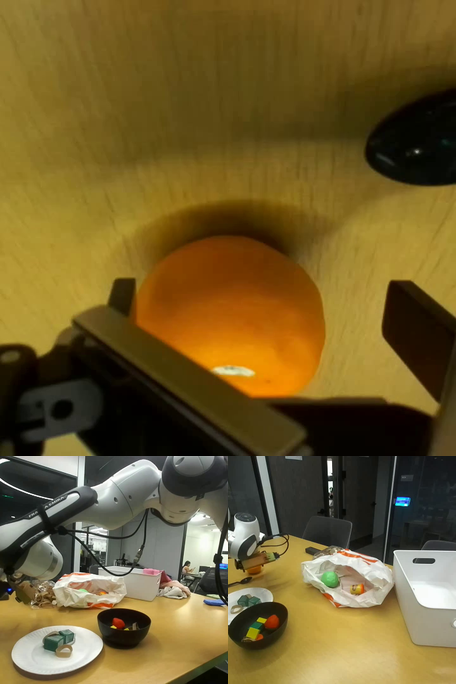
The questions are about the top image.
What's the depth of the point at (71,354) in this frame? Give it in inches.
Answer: 4.2 in
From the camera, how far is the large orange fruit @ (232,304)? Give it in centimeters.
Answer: 15.6 cm
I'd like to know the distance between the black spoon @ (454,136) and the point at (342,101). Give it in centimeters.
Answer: 3.3 cm
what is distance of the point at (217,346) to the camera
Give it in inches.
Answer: 6.0 in
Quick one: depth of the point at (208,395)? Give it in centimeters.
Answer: 8.5 cm
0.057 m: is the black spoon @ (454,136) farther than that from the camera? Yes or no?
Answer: yes
